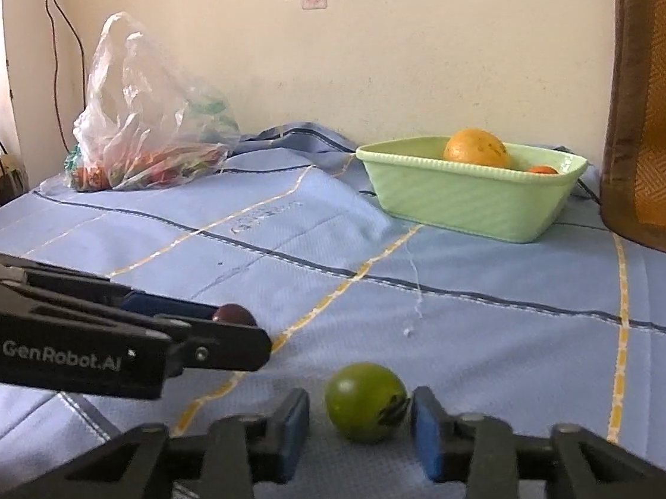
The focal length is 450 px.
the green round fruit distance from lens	13.3 cm.
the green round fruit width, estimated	2.6 cm.
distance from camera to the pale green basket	30.7 cm.
